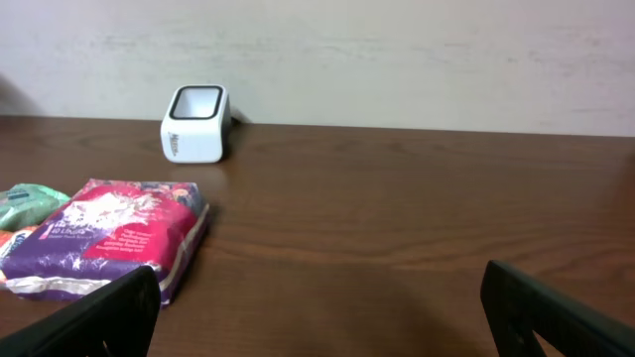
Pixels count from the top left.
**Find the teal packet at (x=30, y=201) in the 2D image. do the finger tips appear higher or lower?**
lower

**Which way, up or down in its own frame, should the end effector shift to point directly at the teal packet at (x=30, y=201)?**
down

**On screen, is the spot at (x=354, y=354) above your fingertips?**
no

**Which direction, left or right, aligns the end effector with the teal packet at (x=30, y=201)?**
left

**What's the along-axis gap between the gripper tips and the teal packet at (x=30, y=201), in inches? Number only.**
8.8

